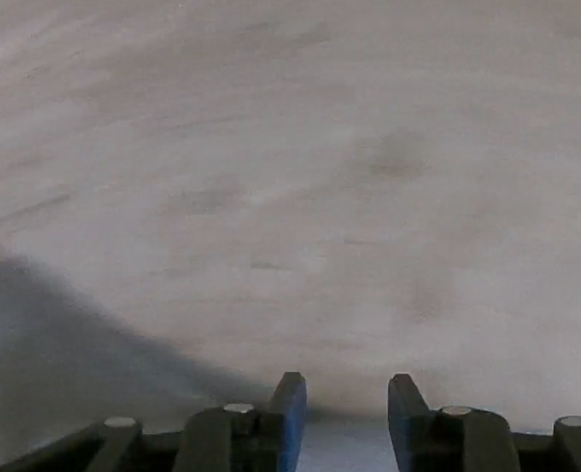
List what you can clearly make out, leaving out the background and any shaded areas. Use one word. Gripper
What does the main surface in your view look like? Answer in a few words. Pale greyish-beige, faintly streaked
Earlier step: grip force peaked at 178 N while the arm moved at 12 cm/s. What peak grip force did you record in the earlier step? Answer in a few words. 178 N
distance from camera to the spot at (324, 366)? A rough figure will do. It's roughly 26 cm from the lens.
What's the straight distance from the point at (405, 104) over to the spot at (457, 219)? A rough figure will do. They're about 11 cm apart.
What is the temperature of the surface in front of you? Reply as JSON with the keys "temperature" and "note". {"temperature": null, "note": "can't tell from a photo"}
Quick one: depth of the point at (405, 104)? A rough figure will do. About 37 cm from the camera.
